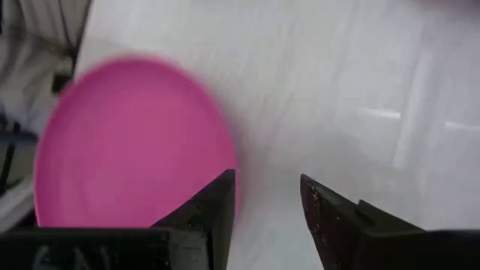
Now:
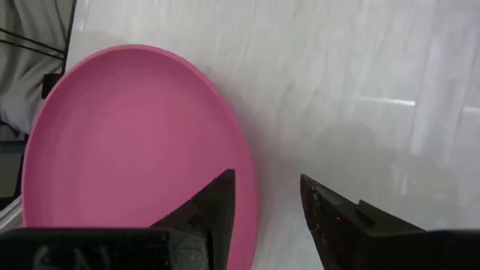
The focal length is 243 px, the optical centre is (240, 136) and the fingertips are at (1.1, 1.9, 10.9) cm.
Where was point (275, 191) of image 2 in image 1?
[261, 190]
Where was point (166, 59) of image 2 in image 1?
[167, 71]
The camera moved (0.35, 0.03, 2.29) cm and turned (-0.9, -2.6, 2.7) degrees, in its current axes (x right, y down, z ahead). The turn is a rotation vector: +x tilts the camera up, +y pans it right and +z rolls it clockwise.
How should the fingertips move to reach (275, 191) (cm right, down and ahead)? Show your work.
Same point in image 1: (261, 190)
Lens distortion: small
Corrected for the turn = (261, 190) rotated by (0.9, 2.6, -2.7) degrees = (275, 185)
Disparity in y = 185 − 191 = -6 px, too small to triangulate
Depth ≈ 12.5 cm
Right of the camera = (x − centre x) × depth ÷ focal length = (275 − 240) × 12.5 ÷ 243 = 1.8 cm
Down from the camera = (y − centre y) × depth ÷ focal length = (191 − 136) × 12.5 ÷ 243 = 2.8 cm
Offset = (right, down, depth) − fingertips = (1.8, 2.8, 12.5) − (1.1, 1.9, 10.9) = (0.7, 0.9, 1.6) cm
Between the fingers? maybe
